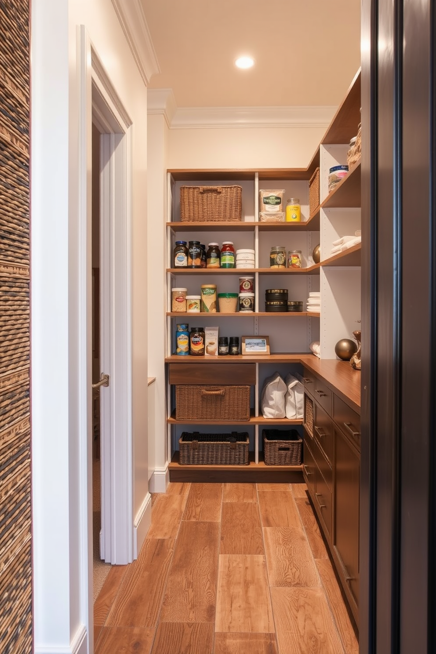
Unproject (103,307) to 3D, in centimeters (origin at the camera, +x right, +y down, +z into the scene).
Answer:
(-55, -9, 215)

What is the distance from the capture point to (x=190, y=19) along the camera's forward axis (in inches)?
91.2

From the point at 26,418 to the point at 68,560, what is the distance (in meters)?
0.46

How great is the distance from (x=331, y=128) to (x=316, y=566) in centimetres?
237

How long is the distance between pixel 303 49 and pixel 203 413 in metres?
2.39

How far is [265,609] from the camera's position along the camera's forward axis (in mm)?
1869

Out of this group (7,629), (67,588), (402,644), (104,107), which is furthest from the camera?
(104,107)

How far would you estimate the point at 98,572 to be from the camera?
213cm

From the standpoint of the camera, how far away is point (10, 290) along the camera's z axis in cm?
117

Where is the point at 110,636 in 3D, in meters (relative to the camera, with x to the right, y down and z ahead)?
(-0.40, 1.17, 1.70)

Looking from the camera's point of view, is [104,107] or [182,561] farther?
[182,561]

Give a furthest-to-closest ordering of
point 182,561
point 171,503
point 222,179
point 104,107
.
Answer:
point 222,179
point 171,503
point 182,561
point 104,107

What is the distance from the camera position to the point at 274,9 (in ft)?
7.36

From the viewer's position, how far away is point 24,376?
1.26m

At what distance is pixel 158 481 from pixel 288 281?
1789mm

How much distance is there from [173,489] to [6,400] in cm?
224

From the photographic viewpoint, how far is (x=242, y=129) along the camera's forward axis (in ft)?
11.5

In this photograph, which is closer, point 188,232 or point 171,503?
point 171,503

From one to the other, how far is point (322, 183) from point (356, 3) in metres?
0.97

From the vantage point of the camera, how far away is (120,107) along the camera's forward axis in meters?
2.00

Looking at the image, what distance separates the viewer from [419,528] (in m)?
0.61

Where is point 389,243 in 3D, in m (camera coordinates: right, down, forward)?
(0.28, -0.14, 0.73)

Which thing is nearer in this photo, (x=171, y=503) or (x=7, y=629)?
(x=7, y=629)
